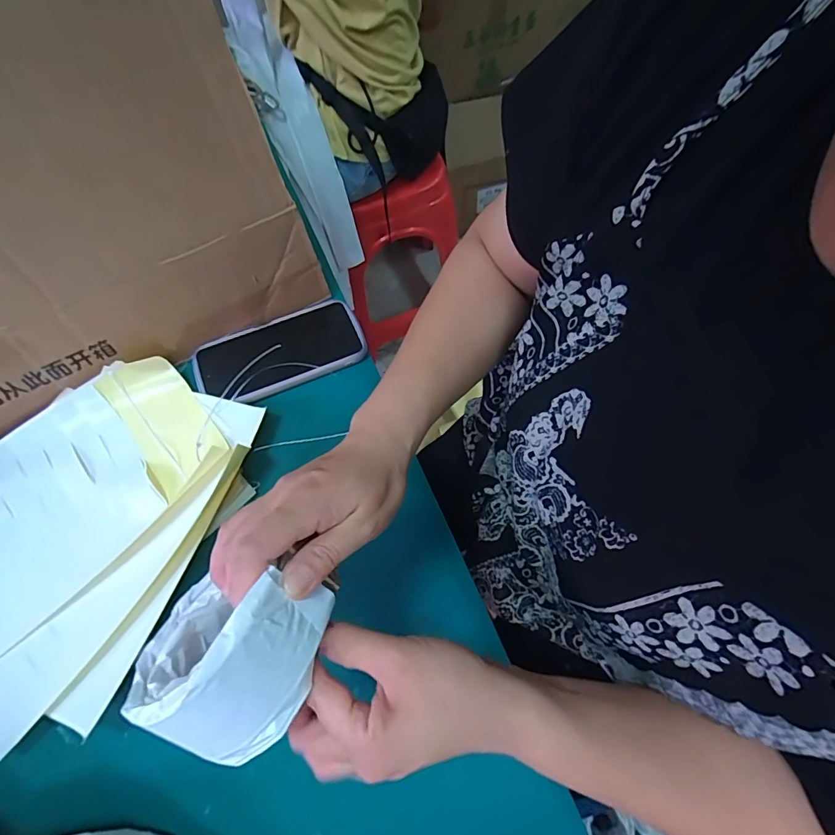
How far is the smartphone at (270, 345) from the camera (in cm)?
46.6
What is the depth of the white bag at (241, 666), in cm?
22.7
